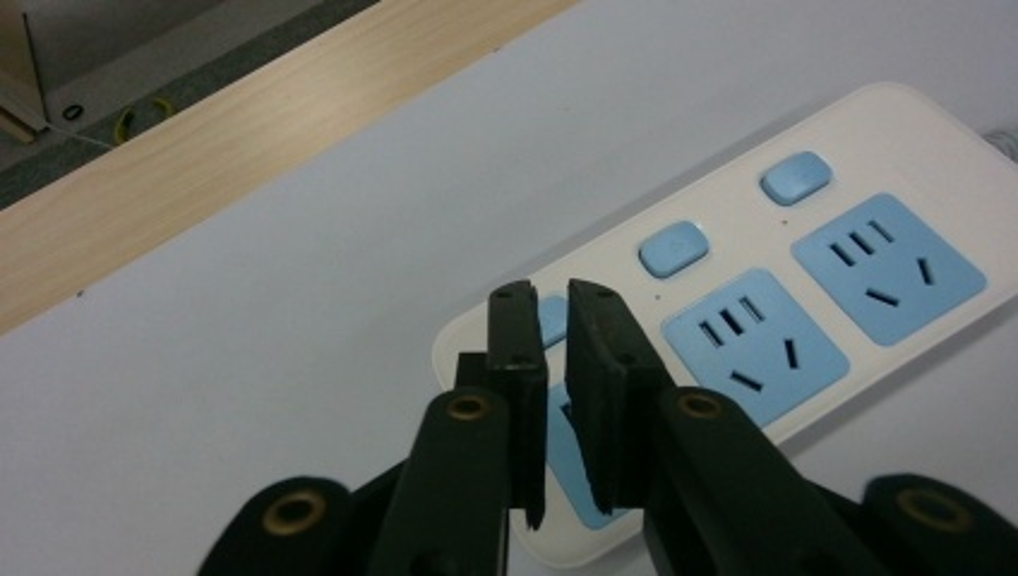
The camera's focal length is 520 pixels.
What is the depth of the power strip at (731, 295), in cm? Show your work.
Real size ≈ 7.0 cm
Edges: (670, 196), (811, 422)
Size in the image = √((811 - 670)² + (422 - 196)²) = 266 px
Distance = focal length · real size / size in the image = 520 · 7.0 / 266 = 13.7 cm
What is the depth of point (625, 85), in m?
0.211
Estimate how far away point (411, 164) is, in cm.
21.0
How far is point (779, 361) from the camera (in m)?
0.129
